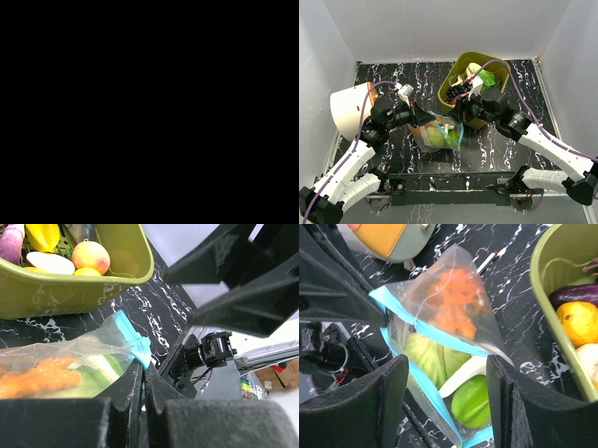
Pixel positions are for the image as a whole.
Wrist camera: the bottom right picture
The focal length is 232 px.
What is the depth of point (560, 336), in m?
0.22
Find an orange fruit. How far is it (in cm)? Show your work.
Location: (582, 322)
Edge pixels: (573, 301), (594, 343)
Size in pixels = sqrt((594 - 573)^2 + (343 - 301)^2) = 47 px
True size ≈ 5.8 cm
Distance from the camera = focal length * true size / size in pixels = 232 * 5.8 / 47 = 28.6 cm
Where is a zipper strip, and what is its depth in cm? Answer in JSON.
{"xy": [410, 322], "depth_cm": 17.9}
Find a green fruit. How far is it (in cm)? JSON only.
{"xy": [471, 402], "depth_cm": 26.7}
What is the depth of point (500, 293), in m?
0.44
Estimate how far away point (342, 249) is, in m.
0.17
